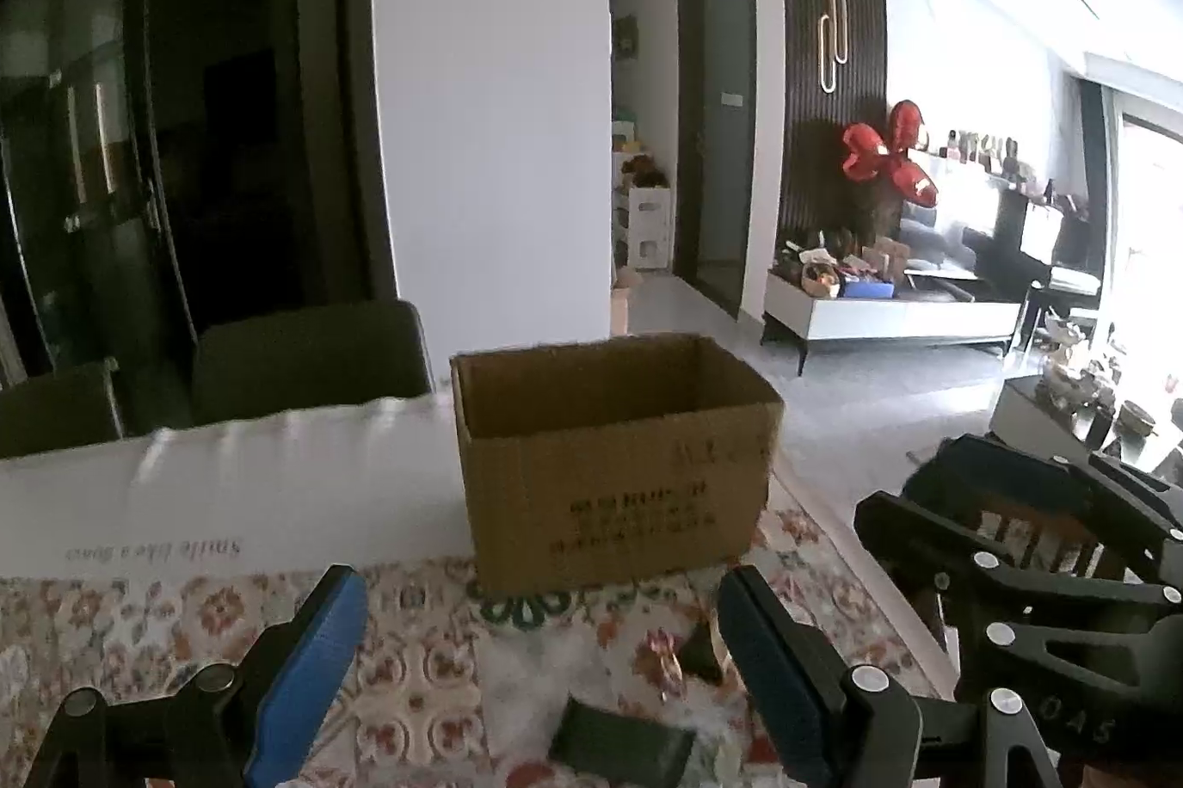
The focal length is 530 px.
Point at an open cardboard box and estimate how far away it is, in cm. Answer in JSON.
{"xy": [618, 467], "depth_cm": 34.7}
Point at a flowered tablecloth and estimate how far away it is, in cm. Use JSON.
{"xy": [144, 639], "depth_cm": 34.9}
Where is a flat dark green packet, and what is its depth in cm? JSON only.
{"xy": [622, 747], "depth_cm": 29.0}
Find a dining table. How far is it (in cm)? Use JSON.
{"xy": [222, 484], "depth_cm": 53.4}
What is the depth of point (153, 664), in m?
0.329
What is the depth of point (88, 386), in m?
0.605
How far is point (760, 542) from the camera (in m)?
0.448
